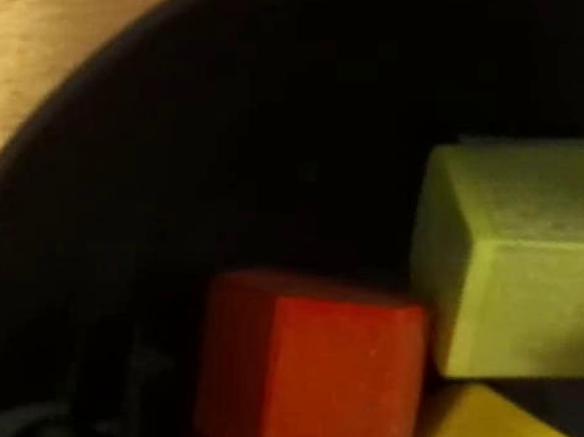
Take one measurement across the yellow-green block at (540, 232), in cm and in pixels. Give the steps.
True span ≈ 4.1 cm
Opposite edges: (539, 142), (542, 376)
Span in pixels = √((542 − 539)² + (376 − 142)²) = 234 px
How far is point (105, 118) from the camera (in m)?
0.120
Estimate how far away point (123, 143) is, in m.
0.133
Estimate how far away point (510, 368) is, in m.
0.154
